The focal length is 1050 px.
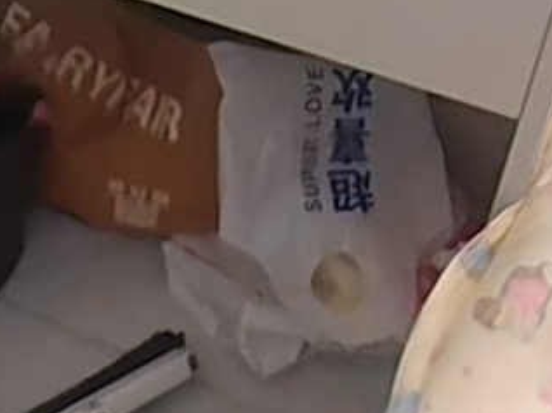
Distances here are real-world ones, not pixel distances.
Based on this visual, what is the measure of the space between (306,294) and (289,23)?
56.7 cm

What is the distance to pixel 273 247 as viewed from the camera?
1.239 meters

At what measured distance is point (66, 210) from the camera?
141.4 cm

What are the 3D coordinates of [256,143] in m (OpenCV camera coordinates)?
(-0.023, -0.074, 1.217)

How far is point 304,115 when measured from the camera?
121.4 cm

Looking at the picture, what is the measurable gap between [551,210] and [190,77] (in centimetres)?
58.0

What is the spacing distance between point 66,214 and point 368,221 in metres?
0.430

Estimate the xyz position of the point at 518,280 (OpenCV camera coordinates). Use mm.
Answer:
(164, 50, 717)

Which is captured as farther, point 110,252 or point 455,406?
point 110,252

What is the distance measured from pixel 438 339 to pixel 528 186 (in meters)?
0.153

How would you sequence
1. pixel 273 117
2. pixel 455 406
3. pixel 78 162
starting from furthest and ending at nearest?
pixel 78 162 → pixel 273 117 → pixel 455 406

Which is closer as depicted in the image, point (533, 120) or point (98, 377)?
point (533, 120)

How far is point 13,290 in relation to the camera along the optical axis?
136.9 cm

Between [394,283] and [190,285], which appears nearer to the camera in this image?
[394,283]

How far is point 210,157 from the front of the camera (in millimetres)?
1260

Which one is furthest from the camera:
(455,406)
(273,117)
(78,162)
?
(78,162)

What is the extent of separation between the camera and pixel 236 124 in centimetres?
120.8

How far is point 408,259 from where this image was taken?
1.260m

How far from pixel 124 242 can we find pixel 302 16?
0.758 m

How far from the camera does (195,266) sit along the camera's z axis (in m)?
1.363

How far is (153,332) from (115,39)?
0.380m

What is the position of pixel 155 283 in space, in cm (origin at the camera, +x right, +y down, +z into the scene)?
(-16.1, 10.3, 140.6)

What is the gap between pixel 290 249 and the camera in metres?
1.241
